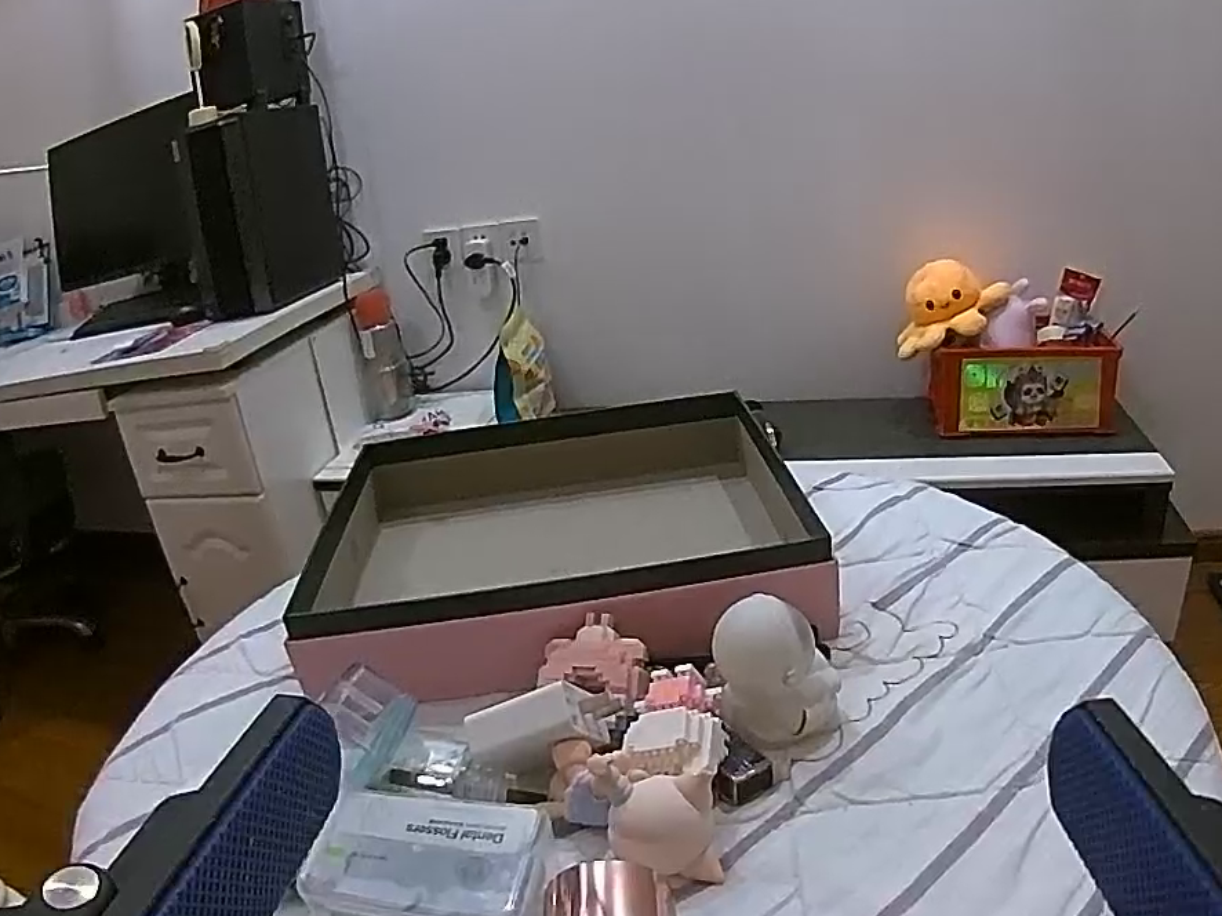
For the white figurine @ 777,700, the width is 0.04 m.
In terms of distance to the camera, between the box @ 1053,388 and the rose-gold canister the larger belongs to the box.
